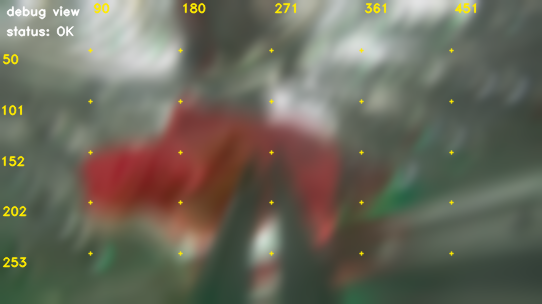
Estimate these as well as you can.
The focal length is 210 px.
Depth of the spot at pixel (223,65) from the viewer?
32.3 cm
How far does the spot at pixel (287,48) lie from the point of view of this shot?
30.8 cm
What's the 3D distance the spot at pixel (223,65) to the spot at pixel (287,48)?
10.2 cm
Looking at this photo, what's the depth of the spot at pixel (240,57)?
32.1 cm
